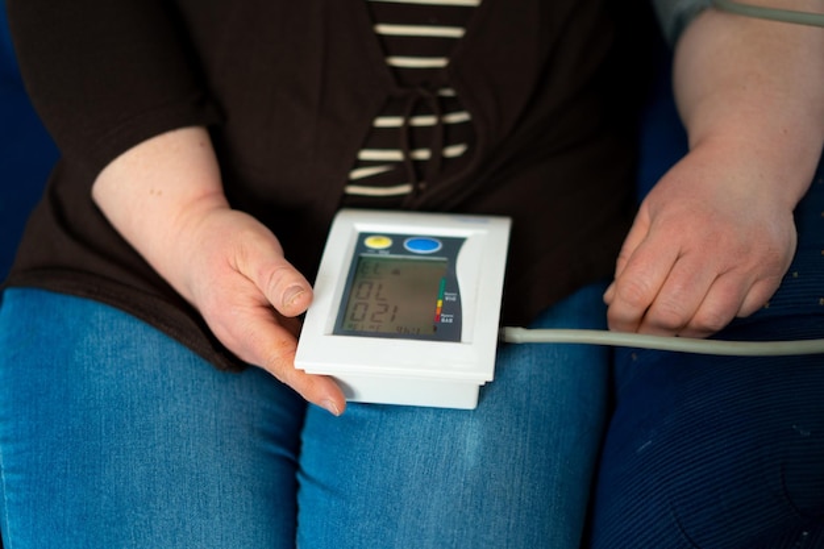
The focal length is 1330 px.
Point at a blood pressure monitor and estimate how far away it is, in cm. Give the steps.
Location: (408, 307)
Edges: (332, 375), (506, 217)
Span in pixels = √((506 - 332)² + (375 - 217)²) = 235 px
Actual span ≈ 13.7 cm
Depth = focal length × actual span / span in pixels = 1330 × 13.7 / 235 = 77.5 cm
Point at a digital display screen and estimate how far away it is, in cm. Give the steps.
Location: (395, 295)
Edges: (345, 311), (444, 282)
Span in pixels = √((444 - 345)² + (311 - 282)²) = 103 px
Actual span ≈ 6.1 cm
Depth = focal length × actual span / span in pixels = 1330 × 6.1 / 103 = 78.8 cm
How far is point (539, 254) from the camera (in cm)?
85.0
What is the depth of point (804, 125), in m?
0.807
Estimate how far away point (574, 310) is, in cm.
85.4
